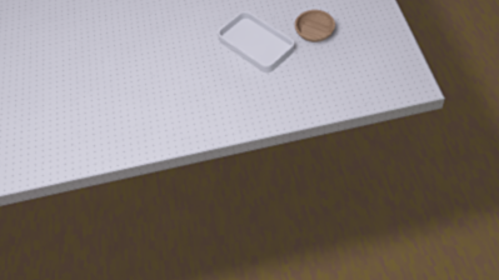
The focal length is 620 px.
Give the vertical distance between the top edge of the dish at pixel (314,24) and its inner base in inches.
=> Approximately 0.7 inches.
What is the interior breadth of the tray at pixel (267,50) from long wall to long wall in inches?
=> Approximately 2.7 inches.
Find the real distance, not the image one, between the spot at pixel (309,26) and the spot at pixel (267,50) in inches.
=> Approximately 3.6 inches.
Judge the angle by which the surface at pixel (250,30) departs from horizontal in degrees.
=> Approximately 1 deg.
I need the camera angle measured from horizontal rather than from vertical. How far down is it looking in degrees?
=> Approximately 57 deg.
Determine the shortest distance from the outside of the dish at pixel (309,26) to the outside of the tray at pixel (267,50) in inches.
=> Approximately 0.7 inches.
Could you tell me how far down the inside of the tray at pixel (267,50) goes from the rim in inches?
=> Approximately 0.6 inches.
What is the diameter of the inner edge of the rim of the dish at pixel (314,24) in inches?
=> Approximately 2.5 inches.
